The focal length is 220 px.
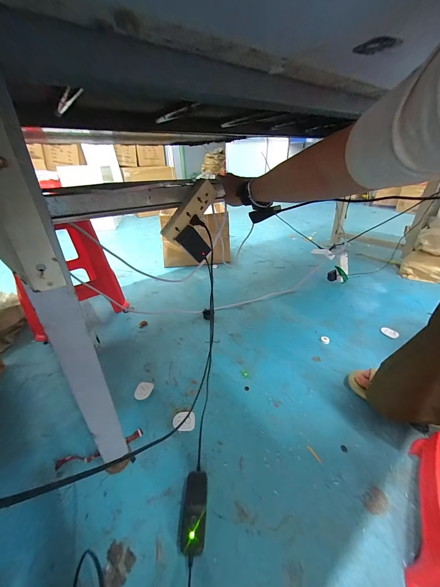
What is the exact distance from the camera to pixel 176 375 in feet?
2.429

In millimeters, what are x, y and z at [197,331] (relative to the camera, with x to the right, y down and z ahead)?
(-94, 162, 942)

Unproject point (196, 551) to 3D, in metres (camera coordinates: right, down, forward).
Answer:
(-0.042, 0.457, 0.394)

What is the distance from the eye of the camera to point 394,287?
1.212 meters

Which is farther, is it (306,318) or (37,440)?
(306,318)

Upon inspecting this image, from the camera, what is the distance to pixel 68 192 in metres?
0.406

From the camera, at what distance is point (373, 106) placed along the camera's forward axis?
0.748ft

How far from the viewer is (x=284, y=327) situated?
3.162ft

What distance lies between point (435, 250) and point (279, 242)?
112.1cm

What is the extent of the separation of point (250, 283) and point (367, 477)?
0.910 metres

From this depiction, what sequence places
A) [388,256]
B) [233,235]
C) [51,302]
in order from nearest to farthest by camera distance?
1. [51,302]
2. [388,256]
3. [233,235]

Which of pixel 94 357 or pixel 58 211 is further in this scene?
pixel 58 211

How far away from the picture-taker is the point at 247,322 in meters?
0.995

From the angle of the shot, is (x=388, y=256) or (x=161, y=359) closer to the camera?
(x=161, y=359)

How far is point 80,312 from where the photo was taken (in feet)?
1.048

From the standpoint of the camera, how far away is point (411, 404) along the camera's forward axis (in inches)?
20.91

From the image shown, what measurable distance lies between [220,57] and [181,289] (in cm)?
105.2

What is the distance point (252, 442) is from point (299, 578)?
0.221 meters

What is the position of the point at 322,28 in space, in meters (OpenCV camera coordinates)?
(0.128, -0.330, 0.277)

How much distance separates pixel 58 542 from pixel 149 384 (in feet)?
1.150

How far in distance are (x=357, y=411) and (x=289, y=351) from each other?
0.872ft

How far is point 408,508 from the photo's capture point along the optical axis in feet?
1.492

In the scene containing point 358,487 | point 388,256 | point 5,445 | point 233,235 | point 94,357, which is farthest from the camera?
point 233,235
